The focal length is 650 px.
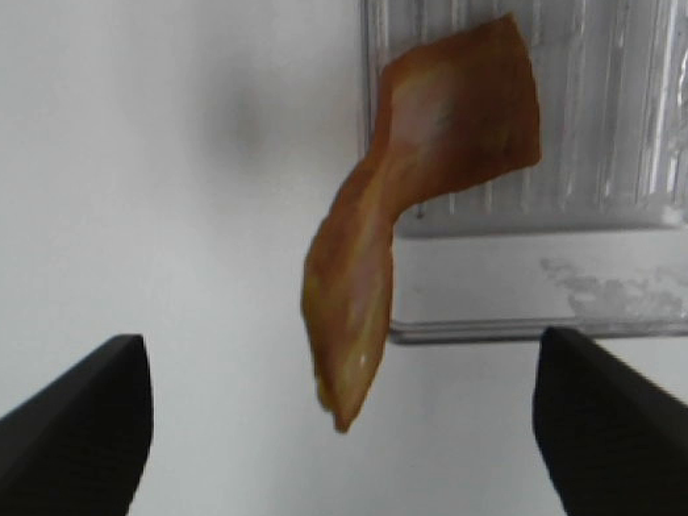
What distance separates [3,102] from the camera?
0.186 metres

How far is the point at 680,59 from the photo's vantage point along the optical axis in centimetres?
18.0

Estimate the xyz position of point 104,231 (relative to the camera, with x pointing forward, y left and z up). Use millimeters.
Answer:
(201, 74, 8)

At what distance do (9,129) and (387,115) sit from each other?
114mm

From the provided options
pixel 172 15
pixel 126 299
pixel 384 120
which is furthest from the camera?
pixel 126 299

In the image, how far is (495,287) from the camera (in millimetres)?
207

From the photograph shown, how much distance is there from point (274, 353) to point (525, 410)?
86 mm

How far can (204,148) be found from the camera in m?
0.191

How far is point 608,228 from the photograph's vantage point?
199mm

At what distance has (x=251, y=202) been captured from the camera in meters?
0.197

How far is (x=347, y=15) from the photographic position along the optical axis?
0.578 ft

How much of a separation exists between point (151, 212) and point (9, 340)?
6.6 cm

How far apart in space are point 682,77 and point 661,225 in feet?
0.146

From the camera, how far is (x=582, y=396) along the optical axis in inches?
4.07

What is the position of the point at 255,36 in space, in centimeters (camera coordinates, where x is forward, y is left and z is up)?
(17.9, 2.5, 6.2)

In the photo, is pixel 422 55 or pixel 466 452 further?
pixel 466 452

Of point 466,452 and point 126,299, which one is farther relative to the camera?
point 466,452

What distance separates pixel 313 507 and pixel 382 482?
26 mm

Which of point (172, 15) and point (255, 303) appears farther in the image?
point (255, 303)

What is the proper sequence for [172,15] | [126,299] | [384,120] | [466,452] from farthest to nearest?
1. [466,452]
2. [126,299]
3. [172,15]
4. [384,120]

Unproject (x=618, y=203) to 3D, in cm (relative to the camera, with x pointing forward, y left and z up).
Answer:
(19.6, -8.3, 1.7)

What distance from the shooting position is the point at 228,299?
21.0cm

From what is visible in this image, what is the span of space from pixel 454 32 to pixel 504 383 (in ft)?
0.377
